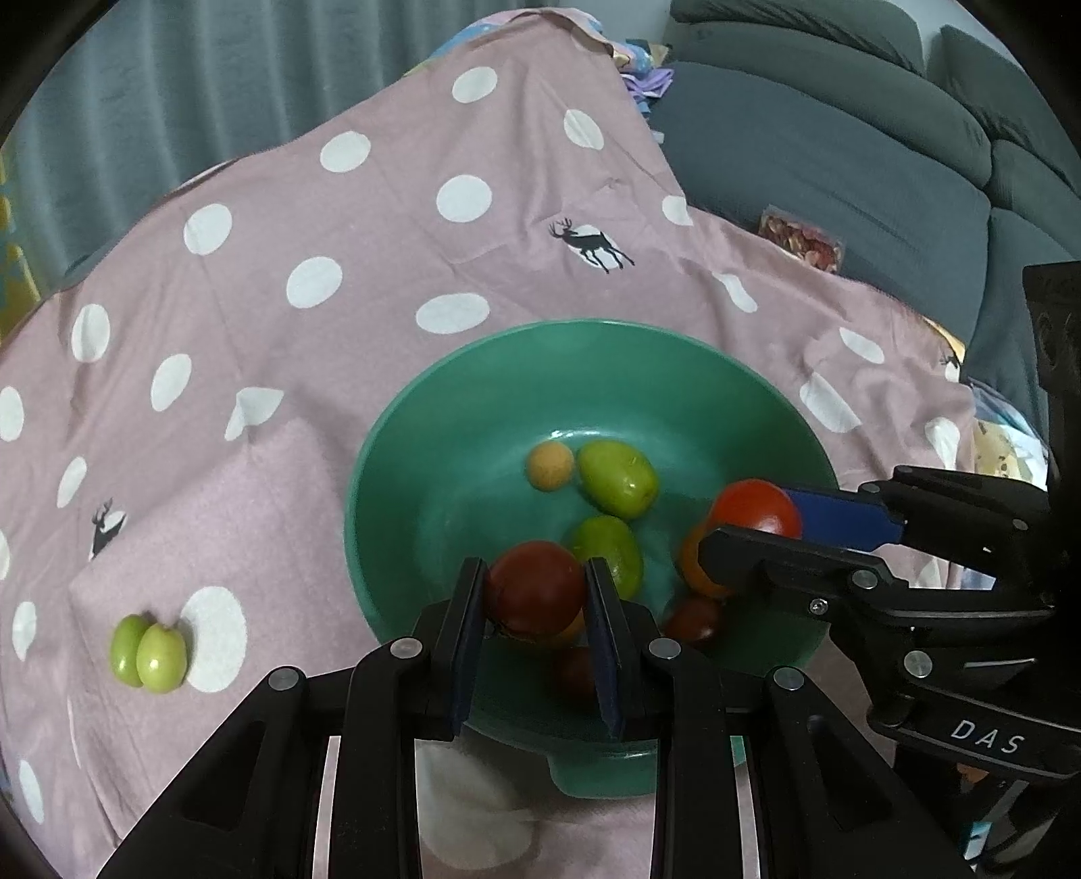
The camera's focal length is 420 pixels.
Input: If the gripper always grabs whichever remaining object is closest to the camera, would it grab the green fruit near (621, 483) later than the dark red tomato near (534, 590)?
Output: yes
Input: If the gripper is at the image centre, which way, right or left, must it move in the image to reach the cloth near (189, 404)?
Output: left
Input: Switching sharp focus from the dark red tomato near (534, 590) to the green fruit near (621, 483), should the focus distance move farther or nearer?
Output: farther
